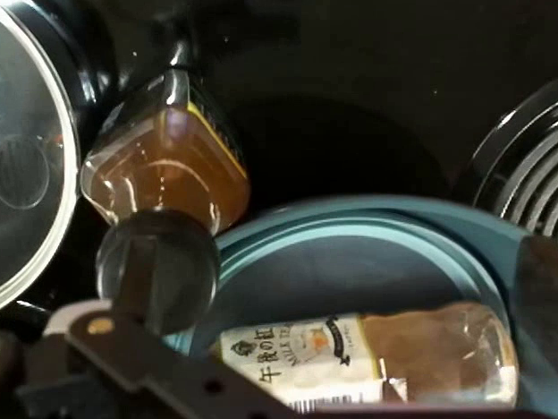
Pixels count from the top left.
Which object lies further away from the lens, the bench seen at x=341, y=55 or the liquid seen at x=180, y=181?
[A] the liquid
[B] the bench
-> [B]
